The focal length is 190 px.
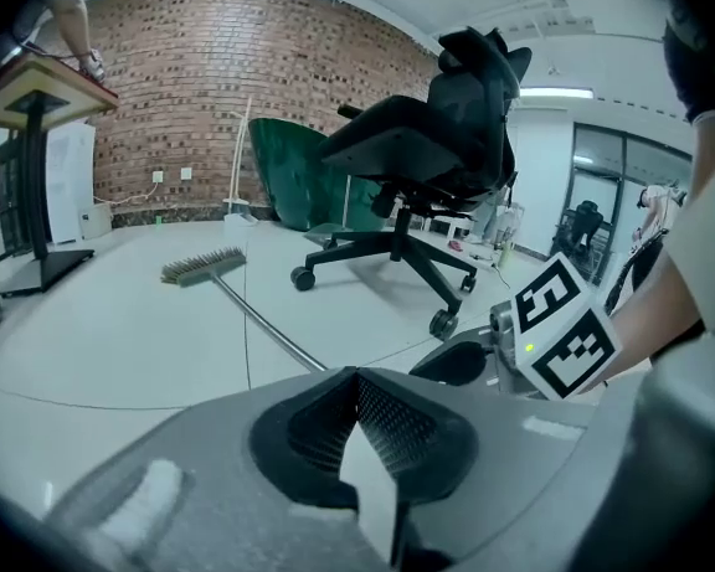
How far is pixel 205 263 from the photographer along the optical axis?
1.547 ft

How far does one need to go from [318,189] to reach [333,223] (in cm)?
22.6

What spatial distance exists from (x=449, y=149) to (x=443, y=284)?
28.8 cm

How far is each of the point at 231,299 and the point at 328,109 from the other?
175.6 centimetres

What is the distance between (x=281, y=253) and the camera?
0.74 metres

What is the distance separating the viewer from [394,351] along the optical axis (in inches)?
13.73

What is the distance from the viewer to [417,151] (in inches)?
11.80

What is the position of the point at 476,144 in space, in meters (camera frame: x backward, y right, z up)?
(-0.287, 0.243, 0.284)

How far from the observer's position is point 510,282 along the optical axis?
0.92 m

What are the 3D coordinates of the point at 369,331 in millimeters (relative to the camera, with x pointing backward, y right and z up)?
(-392, 25, -98)

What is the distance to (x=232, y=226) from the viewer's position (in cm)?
111.2

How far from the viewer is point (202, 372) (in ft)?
0.73

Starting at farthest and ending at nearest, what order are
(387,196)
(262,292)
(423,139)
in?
(387,196) → (262,292) → (423,139)

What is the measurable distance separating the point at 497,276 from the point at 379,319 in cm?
96.2

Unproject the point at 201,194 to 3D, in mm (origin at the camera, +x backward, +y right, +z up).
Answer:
(-1090, -1199, 701)

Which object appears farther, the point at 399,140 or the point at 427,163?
the point at 427,163

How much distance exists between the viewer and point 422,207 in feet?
1.89

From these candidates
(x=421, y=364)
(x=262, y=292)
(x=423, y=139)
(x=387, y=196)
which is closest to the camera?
(x=421, y=364)

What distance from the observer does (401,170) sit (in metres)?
0.40

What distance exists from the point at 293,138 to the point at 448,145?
2.839ft

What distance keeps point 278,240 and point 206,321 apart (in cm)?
69.2

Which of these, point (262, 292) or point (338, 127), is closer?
point (262, 292)

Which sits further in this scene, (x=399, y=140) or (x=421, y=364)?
(x=399, y=140)
